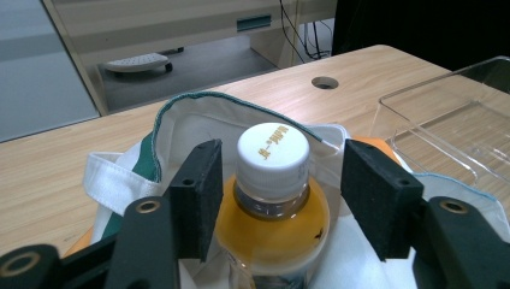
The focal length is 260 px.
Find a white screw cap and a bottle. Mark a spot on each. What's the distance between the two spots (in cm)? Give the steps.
White screw cap: at (273, 147), depth ≈ 9.9 cm
Bottle: at (273, 216), depth ≈ 11.1 cm
Difference in the image plane ≈ 2.9 cm
Depth difference = 11.1 − 9.9 = 1.2 cm
Total distance = √(difference in the image plane² + depth difference²) = √(2.9² + 1.2²) = 3.1 cm
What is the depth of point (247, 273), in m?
0.116
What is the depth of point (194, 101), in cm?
15.1
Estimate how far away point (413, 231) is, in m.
0.069
